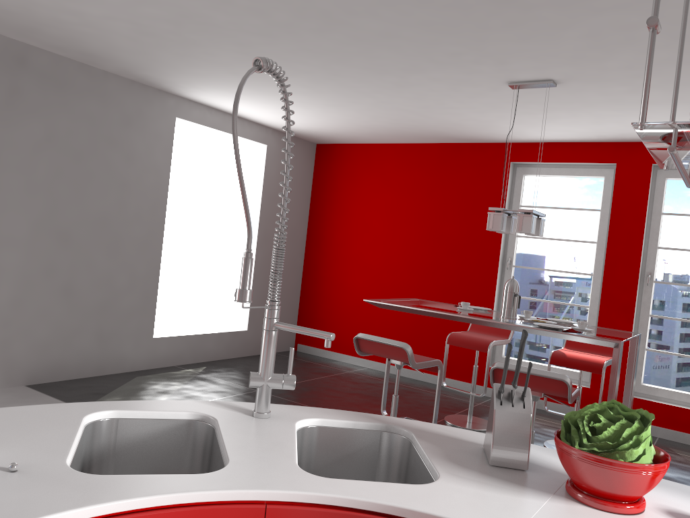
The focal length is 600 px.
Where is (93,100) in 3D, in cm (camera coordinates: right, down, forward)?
(-207, -131, 493)

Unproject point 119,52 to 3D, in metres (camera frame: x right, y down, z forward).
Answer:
(-1.66, -1.52, 4.40)

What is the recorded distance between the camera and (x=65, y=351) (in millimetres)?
4952

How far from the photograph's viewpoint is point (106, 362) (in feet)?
17.3

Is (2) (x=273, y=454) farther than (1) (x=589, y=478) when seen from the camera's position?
Yes

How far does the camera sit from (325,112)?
223 inches

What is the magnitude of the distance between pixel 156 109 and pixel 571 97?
354 cm

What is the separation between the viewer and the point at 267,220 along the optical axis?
686 centimetres

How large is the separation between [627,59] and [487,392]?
12.0ft

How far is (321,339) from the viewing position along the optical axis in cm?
729

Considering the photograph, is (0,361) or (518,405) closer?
(518,405)

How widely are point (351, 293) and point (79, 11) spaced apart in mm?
4296

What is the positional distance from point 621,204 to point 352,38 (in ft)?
10.7

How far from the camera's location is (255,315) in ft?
22.5

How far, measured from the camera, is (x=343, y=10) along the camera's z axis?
3167mm

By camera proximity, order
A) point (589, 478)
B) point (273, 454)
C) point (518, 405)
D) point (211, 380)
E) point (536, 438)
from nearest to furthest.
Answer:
point (589, 478), point (273, 454), point (518, 405), point (536, 438), point (211, 380)

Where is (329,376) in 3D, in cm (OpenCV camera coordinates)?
(-16, 122, 621)

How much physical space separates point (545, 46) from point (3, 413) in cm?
317

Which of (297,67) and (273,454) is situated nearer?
(273,454)

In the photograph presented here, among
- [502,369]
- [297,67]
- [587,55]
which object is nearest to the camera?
[502,369]

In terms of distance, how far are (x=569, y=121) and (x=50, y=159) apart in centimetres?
420

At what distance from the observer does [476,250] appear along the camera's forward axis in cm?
625

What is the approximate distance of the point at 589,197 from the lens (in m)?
5.77
